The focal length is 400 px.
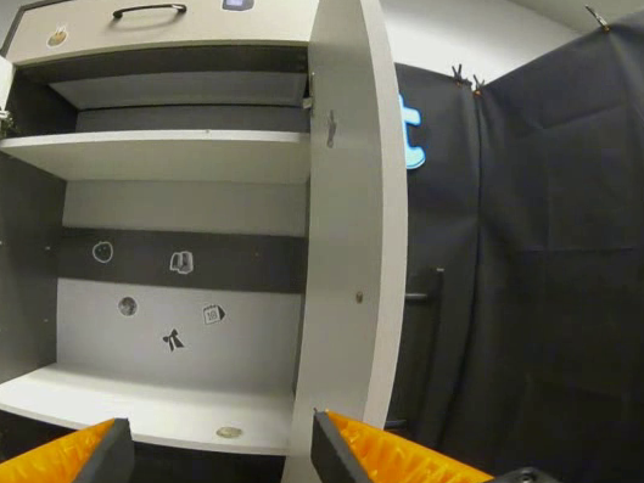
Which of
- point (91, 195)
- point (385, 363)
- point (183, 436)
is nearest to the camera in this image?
point (385, 363)

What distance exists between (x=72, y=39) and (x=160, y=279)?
1.779 ft

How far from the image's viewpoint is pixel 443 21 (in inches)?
58.41

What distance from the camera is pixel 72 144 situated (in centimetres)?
45.7

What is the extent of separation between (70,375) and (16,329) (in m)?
0.16

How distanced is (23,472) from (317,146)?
45.0cm

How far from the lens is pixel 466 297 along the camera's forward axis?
3.904 ft

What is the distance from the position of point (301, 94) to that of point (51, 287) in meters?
0.67

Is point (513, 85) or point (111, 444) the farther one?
point (513, 85)

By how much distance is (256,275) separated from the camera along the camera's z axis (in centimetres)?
76.2

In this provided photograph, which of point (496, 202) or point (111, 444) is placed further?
point (496, 202)

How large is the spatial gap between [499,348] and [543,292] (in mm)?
233

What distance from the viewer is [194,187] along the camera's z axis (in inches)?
29.63

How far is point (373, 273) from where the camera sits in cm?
22.9

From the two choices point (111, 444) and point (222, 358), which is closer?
point (111, 444)

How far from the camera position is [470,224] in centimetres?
121.7

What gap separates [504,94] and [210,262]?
3.827 feet

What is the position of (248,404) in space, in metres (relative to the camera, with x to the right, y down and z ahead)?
(-0.114, 0.328, 0.628)

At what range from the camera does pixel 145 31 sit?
45.8cm

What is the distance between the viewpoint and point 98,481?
0.08m

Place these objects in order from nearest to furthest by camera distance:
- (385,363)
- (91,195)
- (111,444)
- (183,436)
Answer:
(111,444) < (385,363) < (183,436) < (91,195)

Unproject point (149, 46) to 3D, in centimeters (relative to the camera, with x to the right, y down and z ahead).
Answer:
(-23.2, -33.0, 46.5)

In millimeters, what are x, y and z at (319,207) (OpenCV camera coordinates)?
(-2, -43, 433)
